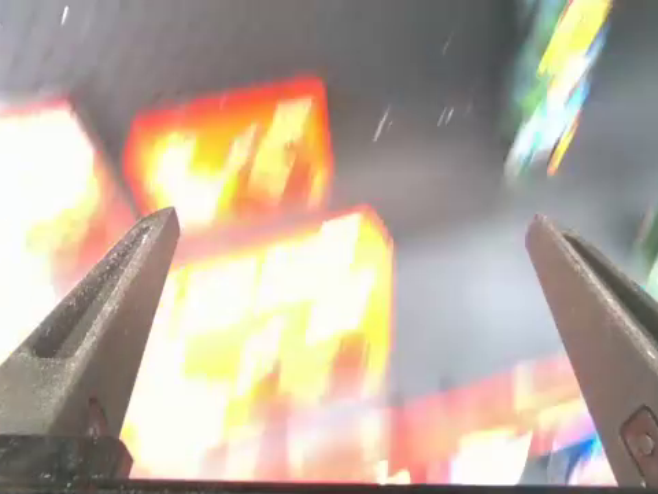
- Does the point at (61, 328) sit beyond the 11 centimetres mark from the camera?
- No
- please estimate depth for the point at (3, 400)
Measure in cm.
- Close to 6.3 centimetres.
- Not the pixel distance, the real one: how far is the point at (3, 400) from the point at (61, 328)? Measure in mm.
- Just about 15 millimetres.
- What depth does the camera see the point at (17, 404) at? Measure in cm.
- Roughly 6.2 centimetres from the viewpoint.
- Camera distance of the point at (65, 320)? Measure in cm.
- Around 7.7 centimetres.
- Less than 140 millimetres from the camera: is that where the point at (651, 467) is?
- Yes
